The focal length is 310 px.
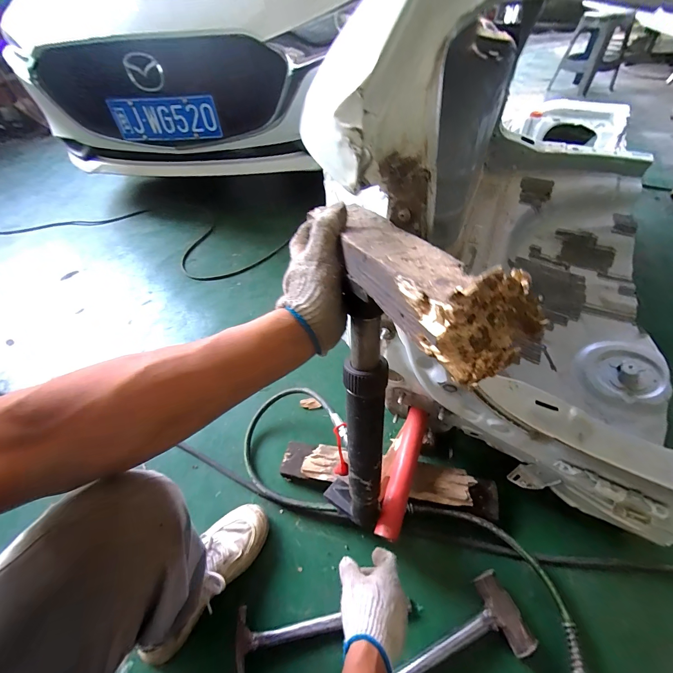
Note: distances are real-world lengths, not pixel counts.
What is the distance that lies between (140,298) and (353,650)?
1.269m

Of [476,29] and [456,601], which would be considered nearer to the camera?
[456,601]

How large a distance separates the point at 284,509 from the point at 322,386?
0.324 meters

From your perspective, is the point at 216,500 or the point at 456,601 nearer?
the point at 456,601

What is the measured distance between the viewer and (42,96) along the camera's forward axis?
5.199ft

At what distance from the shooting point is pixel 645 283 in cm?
104.3

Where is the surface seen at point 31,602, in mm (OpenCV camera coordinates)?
(-218, 191, 224)

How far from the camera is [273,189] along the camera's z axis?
1534 mm

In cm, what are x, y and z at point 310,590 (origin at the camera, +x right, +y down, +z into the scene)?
(-4.9, 46.7, 57.6)

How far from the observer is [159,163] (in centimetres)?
152.1

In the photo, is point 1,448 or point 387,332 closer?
point 1,448

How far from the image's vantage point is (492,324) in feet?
0.482

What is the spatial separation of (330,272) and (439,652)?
24.56 inches

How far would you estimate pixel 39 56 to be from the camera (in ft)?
4.843

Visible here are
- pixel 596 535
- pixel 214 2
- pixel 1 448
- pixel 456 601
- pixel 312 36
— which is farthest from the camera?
pixel 312 36

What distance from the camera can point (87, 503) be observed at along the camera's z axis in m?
0.257

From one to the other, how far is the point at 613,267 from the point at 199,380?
118.6 cm

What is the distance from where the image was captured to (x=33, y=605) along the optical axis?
22.4 centimetres

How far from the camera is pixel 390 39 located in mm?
289

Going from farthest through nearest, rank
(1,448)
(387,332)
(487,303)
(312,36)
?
1. (312,36)
2. (387,332)
3. (1,448)
4. (487,303)

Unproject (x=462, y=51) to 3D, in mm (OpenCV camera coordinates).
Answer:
(255, -580, 636)

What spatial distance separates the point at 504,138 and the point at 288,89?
2.542 feet

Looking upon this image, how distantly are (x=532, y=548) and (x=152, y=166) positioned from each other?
6.670ft
